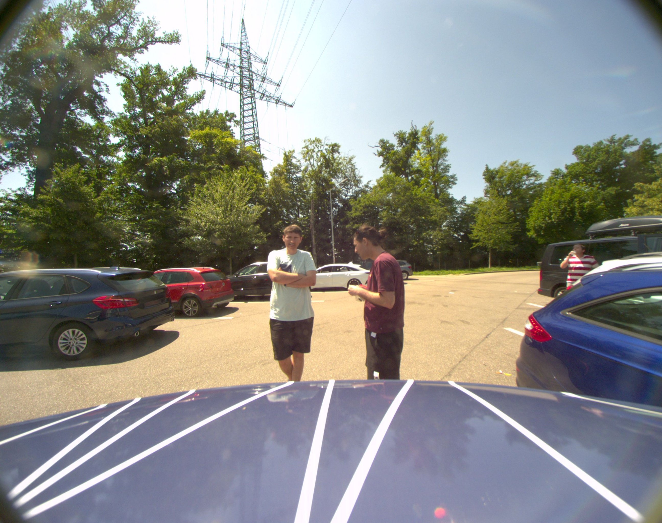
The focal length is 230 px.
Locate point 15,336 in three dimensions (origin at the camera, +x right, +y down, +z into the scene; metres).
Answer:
(-5.11, 1.17, 3.75)

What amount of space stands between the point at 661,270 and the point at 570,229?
1161 inches

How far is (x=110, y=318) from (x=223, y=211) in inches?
583

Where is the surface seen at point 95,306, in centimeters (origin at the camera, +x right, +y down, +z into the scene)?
(-403, 72, 396)

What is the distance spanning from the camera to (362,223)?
86.0ft

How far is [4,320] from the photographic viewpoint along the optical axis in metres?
3.75

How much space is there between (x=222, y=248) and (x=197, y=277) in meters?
10.3

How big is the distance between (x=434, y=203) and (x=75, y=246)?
33.3 meters

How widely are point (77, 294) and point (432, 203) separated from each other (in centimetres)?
3180

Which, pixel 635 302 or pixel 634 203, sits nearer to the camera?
pixel 635 302

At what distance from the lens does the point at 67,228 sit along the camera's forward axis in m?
11.2

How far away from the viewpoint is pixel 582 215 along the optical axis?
23.3m

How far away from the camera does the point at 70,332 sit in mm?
4058

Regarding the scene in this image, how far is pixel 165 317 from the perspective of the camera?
5.10 m

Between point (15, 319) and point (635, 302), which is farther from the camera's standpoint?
point (15, 319)

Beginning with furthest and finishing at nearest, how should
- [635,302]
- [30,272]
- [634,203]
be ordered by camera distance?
1. [30,272]
2. [634,203]
3. [635,302]

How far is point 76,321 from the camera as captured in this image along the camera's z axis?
3787 mm

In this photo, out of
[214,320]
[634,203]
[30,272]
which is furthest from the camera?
[30,272]

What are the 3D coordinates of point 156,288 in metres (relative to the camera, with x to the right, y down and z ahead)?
(-3.93, 0.55, 5.19)

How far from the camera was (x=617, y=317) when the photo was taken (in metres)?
1.40

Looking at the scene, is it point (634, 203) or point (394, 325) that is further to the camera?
point (634, 203)

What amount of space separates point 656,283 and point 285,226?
80.2 feet

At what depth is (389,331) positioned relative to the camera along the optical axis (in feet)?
5.51
